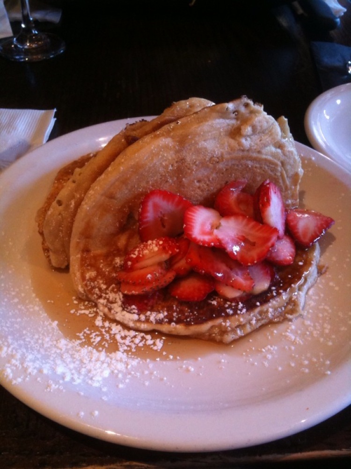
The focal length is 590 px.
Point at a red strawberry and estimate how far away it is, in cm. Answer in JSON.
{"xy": [219, 267], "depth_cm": 36.4}
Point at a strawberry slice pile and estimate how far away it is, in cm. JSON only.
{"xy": [215, 244], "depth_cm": 36.5}
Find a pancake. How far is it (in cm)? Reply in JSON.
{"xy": [197, 181], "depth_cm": 39.2}
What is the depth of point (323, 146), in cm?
48.2
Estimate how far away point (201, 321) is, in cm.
35.7
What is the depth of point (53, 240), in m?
0.39
